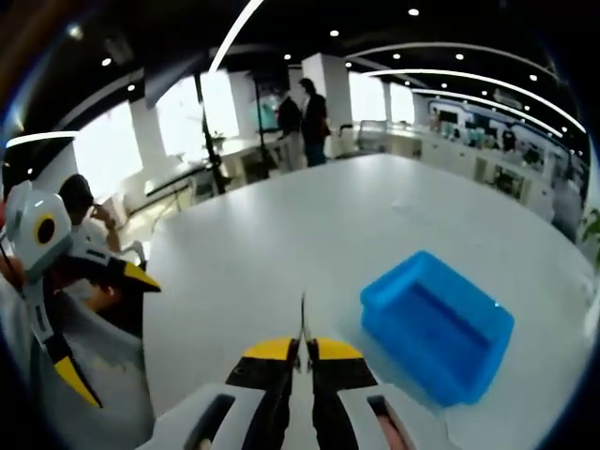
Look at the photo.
Say how far the spot at pixel (218, 230) is from the spot at pixel (276, 345). Give it in inches.

16.3 inches

How far away does the spot at pixel (157, 116) sit from the point where this was shot? Give it in inches.

93.8 inches

Is it the case that the spot at pixel (223, 134) is closer to the camera than the spot at pixel (276, 345)? (yes/no)

no

Which sits further from the lens, the spot at pixel (218, 230) or the spot at pixel (234, 261)?

the spot at pixel (218, 230)

Depth estimate for the spot at pixel (405, 184), please. Give it in inches.

22.8 inches

